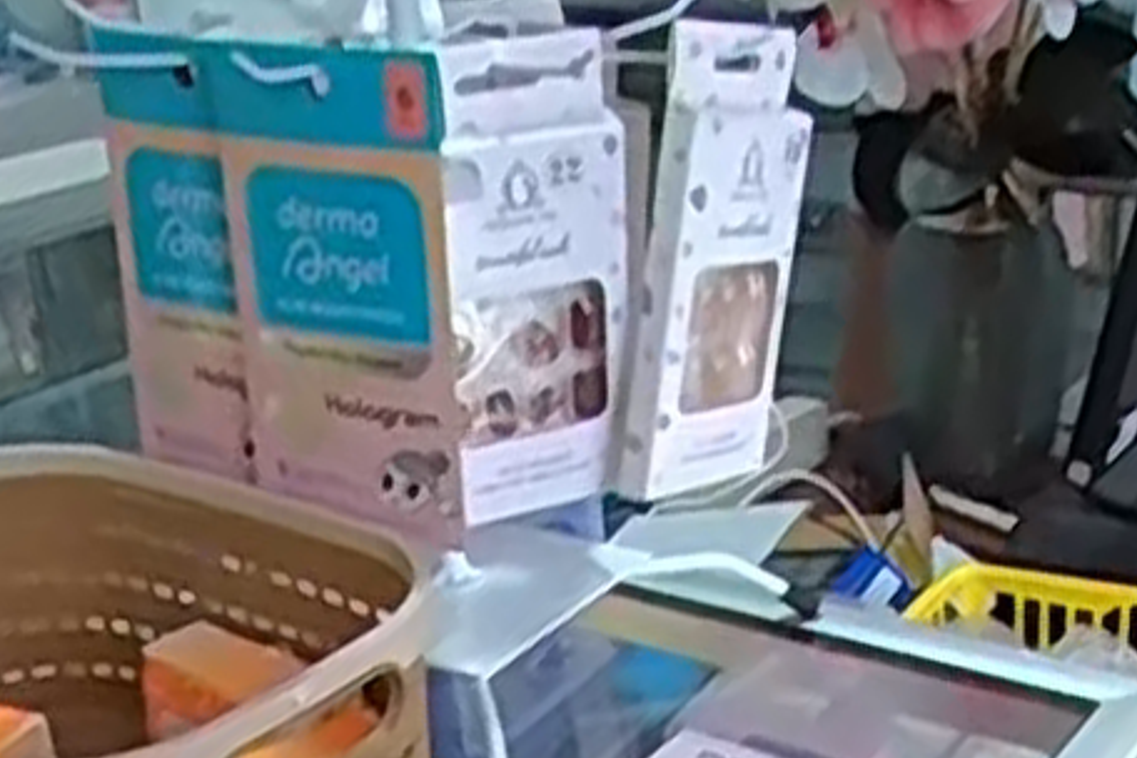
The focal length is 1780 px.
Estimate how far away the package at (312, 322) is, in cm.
52.3
